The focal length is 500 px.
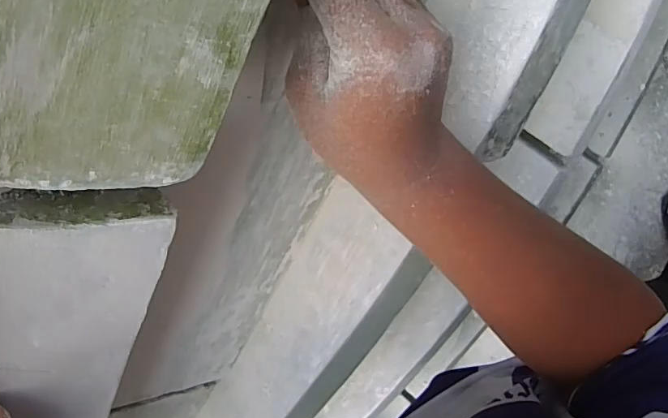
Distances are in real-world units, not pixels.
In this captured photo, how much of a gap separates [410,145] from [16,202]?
0.558 feet

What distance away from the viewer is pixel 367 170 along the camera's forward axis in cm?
24.1

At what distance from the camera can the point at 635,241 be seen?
43.49 inches

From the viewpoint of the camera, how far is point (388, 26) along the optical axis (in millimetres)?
197

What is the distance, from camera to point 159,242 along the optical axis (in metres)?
0.170

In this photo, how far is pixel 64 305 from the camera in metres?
0.157

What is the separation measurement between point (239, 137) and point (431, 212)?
0.117 m

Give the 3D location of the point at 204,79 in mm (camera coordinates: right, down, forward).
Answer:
(-37, -36, 134)

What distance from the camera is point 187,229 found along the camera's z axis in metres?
0.304

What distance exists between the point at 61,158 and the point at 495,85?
0.843 ft

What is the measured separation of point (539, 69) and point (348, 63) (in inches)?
6.83

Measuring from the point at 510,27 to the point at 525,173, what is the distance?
30.4 centimetres

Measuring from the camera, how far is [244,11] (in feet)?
0.420

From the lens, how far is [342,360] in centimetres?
42.7

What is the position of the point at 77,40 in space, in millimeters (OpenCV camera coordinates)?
(-59, -37, 99)

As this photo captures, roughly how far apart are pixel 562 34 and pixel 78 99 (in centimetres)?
30.6

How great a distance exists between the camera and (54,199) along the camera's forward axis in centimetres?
14.1

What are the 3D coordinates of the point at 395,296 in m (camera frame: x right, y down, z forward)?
(0.049, 0.071, 0.394)

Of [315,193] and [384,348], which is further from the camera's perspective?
[384,348]
